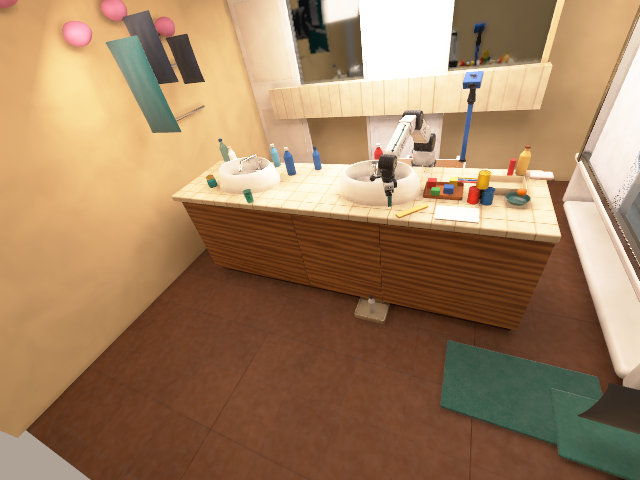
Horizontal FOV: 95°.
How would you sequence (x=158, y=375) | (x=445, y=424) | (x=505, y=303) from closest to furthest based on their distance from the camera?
(x=445, y=424) < (x=505, y=303) < (x=158, y=375)

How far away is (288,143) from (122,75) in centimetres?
197.2

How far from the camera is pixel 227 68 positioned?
3243mm

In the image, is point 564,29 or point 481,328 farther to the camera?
point 564,29

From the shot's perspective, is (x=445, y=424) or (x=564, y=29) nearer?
(x=445, y=424)

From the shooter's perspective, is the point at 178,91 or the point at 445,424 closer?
the point at 445,424

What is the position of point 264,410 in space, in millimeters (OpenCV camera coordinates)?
(-351, 1080, 1856)

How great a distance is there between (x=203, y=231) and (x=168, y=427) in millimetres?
1470

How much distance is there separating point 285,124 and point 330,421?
10.758 ft

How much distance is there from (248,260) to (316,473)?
1.621 metres

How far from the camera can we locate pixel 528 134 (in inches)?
119.70

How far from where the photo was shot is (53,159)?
1.959 meters

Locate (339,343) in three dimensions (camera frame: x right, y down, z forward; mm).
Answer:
(142, 752, 2129)

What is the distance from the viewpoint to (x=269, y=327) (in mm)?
2337

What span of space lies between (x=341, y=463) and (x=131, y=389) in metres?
1.578

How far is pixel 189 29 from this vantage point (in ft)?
9.034

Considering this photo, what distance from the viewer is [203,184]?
8.125ft

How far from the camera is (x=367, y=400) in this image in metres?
1.802

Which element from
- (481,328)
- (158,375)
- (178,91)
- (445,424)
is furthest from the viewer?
(178,91)

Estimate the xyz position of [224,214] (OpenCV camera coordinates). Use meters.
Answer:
(-0.758, -0.202, 2.326)

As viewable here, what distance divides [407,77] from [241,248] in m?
2.270

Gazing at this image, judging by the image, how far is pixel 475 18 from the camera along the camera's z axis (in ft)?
8.075

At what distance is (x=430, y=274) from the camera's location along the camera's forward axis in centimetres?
188.3
